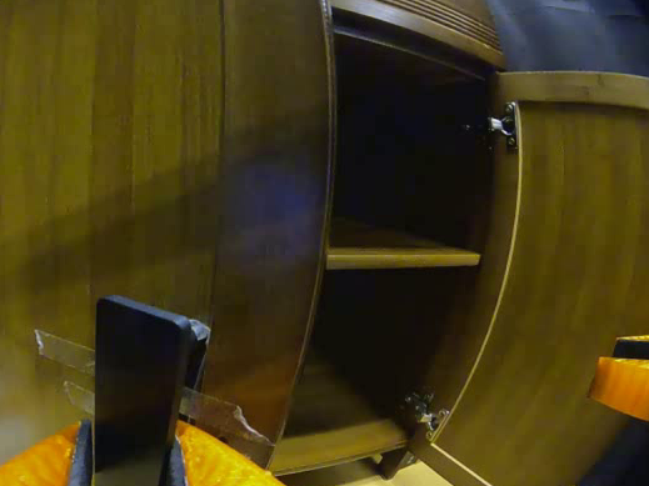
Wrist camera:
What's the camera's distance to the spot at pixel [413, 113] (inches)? 19.4 in
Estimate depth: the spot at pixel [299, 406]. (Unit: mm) 504 mm
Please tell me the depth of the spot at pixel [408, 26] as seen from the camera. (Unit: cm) 29.9 cm
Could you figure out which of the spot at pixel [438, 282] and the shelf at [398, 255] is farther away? the spot at pixel [438, 282]
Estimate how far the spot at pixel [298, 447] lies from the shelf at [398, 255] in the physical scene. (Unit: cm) 27.4 cm
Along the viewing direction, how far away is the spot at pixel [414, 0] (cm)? 30.3 cm
